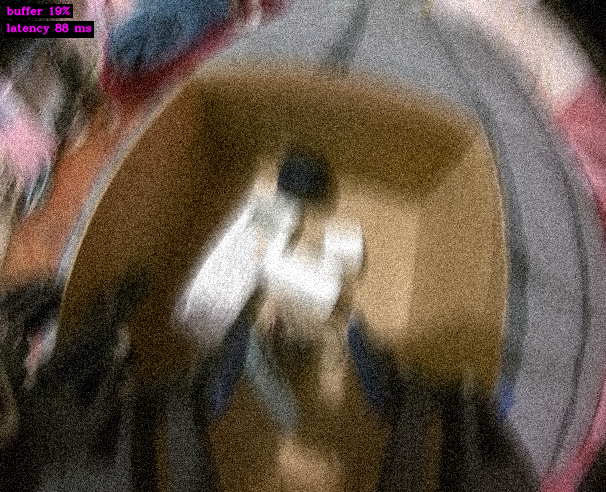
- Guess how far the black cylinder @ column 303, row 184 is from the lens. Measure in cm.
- 17.9 centimetres.
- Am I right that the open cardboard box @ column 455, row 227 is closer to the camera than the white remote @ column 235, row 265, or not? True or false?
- True.
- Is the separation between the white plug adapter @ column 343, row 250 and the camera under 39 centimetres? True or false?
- True.
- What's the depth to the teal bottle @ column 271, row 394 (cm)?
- 14.4 centimetres.
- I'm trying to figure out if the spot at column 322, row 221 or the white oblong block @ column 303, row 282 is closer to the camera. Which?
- The white oblong block @ column 303, row 282.
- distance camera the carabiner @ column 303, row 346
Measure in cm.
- 16.5 centimetres.
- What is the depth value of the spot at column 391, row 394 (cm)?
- 6.6 centimetres.
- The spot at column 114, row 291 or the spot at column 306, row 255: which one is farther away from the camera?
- The spot at column 306, row 255.
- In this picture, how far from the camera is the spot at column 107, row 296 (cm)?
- 9.5 centimetres.
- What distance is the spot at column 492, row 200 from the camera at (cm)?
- 9.4 centimetres.
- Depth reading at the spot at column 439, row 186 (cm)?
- 16.4 centimetres.
